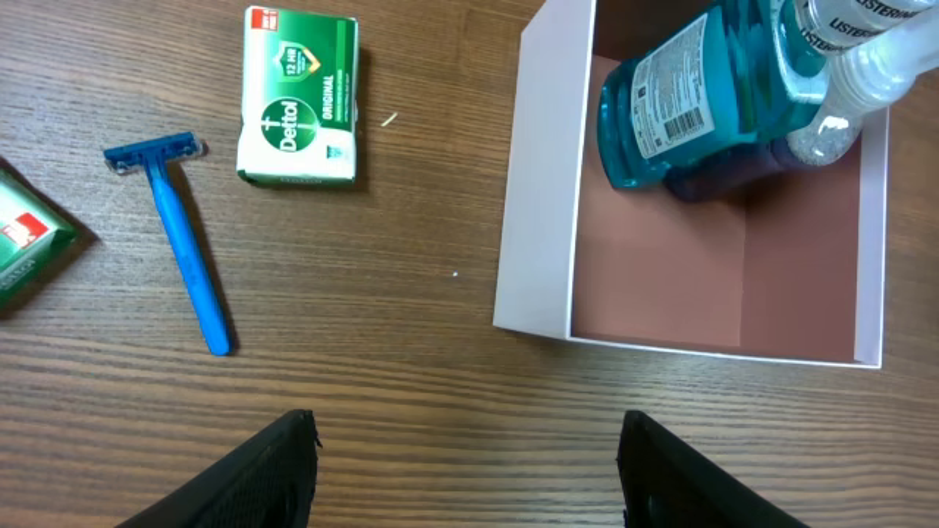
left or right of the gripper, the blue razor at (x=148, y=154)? Left for the blue razor at (x=148, y=154).
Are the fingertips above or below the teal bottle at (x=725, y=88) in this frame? The fingertips appear below the teal bottle at (x=725, y=88) in the frame.
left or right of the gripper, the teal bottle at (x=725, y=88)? Right for the teal bottle at (x=725, y=88).
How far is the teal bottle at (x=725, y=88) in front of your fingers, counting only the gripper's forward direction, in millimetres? Around 162 millimetres forward.
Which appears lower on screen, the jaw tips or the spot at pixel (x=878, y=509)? In the image, the spot at pixel (x=878, y=509) appears lower than the jaw tips.
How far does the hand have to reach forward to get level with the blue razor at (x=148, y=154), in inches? 6.3 inches or so.
